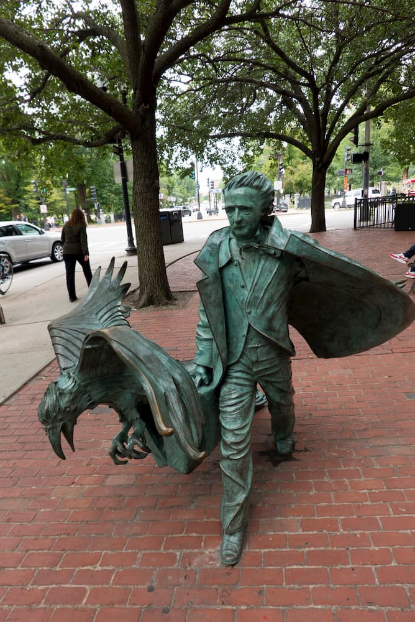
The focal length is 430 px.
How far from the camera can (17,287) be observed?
12.2 metres

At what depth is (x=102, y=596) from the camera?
234 centimetres

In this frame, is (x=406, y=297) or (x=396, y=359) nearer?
(x=406, y=297)

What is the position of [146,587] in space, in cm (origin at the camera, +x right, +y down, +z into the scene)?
(-34, 153, 236)

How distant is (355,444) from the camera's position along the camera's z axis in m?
3.54

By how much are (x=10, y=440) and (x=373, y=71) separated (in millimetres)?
14898

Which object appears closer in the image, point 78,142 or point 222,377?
point 222,377

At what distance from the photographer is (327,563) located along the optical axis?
94.3 inches

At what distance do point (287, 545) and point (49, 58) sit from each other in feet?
22.1

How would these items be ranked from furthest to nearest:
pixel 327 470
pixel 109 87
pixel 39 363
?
pixel 109 87 > pixel 39 363 > pixel 327 470

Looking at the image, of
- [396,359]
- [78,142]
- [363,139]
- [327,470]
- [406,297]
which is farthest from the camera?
[363,139]

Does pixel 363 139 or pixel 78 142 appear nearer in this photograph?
pixel 78 142

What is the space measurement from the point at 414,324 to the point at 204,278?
5.01 m

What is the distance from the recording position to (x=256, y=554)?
2.50 meters

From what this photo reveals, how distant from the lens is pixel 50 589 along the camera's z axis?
7.92 feet

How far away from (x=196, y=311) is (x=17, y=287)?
6.68m

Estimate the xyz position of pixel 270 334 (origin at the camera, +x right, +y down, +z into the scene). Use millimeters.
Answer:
(388, 143, 2621)

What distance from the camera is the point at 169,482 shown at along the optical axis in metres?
3.27

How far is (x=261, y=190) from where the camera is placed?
239 centimetres

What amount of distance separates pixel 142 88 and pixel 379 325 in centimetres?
646

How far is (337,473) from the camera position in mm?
3188

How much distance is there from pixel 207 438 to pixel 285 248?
50.5 inches

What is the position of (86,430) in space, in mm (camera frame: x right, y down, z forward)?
(-1180, 1168, 4160)
